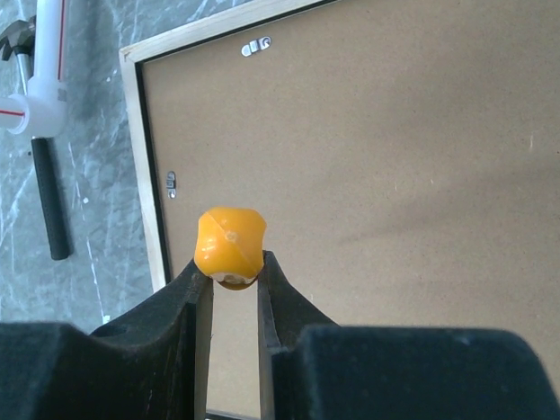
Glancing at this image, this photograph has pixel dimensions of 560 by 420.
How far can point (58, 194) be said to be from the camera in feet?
1.295

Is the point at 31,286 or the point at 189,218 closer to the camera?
the point at 189,218

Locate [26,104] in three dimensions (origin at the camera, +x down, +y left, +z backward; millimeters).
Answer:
(-90, 217, -316)

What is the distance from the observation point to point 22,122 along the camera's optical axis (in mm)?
317

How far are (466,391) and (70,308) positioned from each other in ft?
1.516

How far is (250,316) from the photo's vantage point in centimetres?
8.3

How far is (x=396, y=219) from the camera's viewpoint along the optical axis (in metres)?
0.257

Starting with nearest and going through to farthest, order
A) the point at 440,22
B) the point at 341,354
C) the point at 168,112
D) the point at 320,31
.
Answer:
1. the point at 341,354
2. the point at 440,22
3. the point at 320,31
4. the point at 168,112

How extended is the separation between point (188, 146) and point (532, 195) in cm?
23.7

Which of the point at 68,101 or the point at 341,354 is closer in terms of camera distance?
the point at 341,354

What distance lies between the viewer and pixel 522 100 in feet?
0.734

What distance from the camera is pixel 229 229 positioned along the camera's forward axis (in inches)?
4.52

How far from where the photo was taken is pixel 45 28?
1.097 feet

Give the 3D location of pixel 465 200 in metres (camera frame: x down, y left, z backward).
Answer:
(-0.006, -0.110, -0.241)

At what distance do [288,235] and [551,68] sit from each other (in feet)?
0.598

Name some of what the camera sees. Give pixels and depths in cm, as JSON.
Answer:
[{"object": "small rounded orange-yellow knob", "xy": [231, 237], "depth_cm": 11.4}]

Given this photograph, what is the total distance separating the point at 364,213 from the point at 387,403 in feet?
0.787

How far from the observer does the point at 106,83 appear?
35.1 cm
